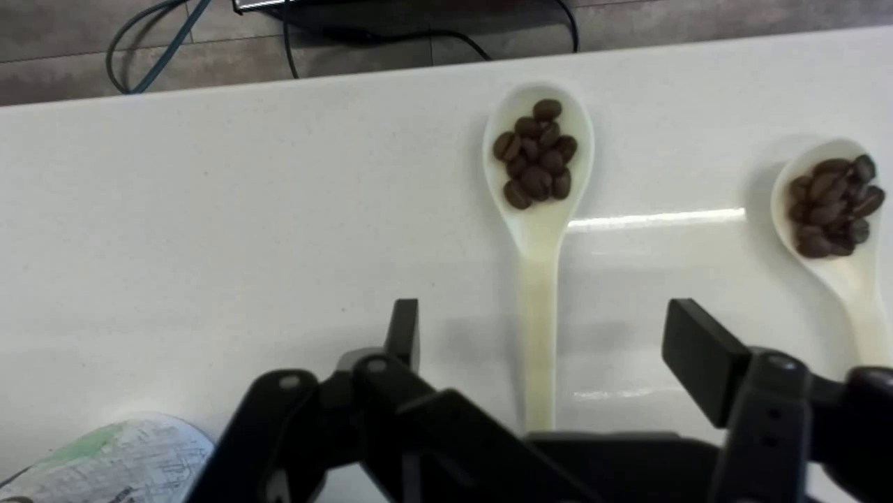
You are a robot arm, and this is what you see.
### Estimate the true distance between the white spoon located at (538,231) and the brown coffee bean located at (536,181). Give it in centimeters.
2 centimeters.

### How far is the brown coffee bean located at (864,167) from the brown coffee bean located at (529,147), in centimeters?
10 centimeters.

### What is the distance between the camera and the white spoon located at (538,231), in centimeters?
18 centimeters.

